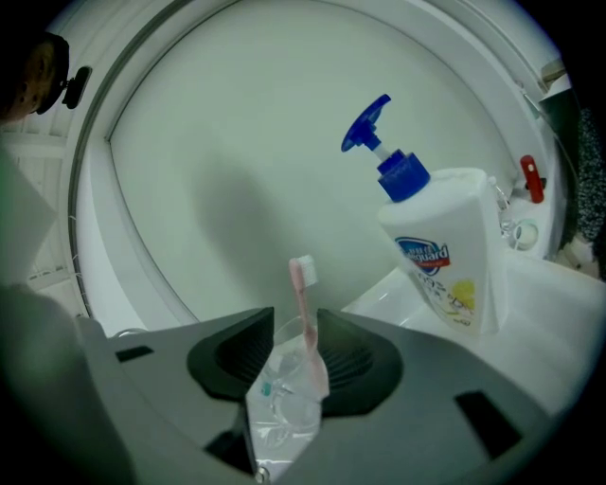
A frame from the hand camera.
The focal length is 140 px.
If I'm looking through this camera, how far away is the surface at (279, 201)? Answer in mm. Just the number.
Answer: 335
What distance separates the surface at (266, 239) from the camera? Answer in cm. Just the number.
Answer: 35.8
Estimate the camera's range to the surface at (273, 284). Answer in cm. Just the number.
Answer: 37.9
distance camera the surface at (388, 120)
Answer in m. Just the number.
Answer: 0.262
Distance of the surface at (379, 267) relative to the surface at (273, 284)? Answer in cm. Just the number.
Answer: 28.2
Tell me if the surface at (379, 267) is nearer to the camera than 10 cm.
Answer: no
